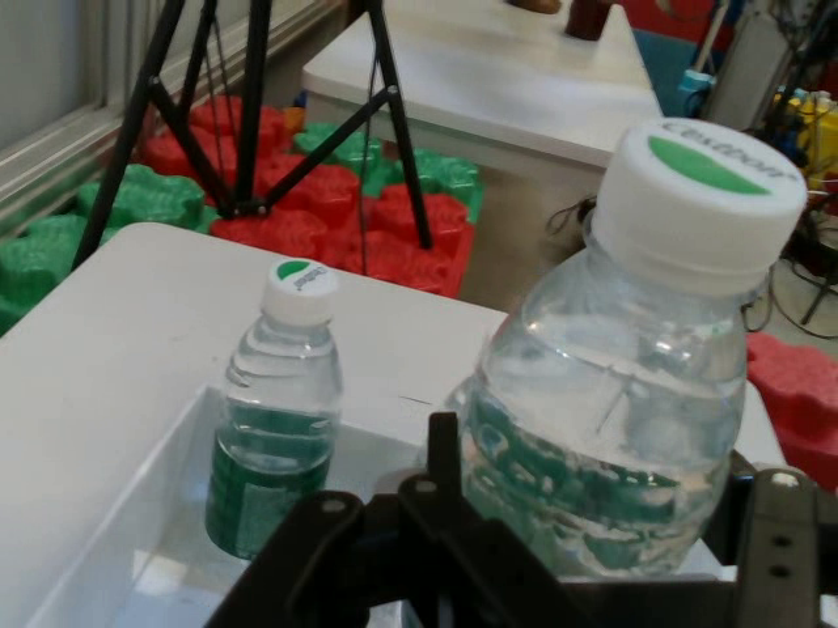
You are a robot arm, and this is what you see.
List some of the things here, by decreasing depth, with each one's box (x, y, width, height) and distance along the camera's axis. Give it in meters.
1. white table: [304, 0, 357, 190]; 1.326 m
2. green plastic block: [390, 149, 93, 75]; 1.106 m
3. red plastic block: [190, 97, 99, 59]; 1.097 m
4. green plastic block: [295, 123, 87, 55]; 1.089 m
5. red plastic block: [257, 154, 103, 75]; 0.982 m
6. red plastic block: [369, 184, 98, 72]; 0.967 m
7. red plastic block: [143, 127, 94, 59]; 0.961 m
8. green plastic block: [195, 205, 24, 29]; 0.905 m
9. red plastic block: [210, 211, 119, 48]; 0.890 m
10. green plastic block: [77, 165, 127, 64]; 0.883 m
11. black tripod: [73, 0, 359, 268]; 0.879 m
12. red plastic block: [748, 334, 90, 155]; 0.852 m
13. green plastic block: [25, 213, 61, 33]; 0.795 m
14. green plastic block: [0, 296, 30, 40]; 0.745 m
15. green plastic block: [0, 237, 79, 70]; 0.735 m
16. white table: [0, 224, 782, 401]; 0.555 m
17. white plastic bin: [30, 387, 388, 241]; 0.434 m

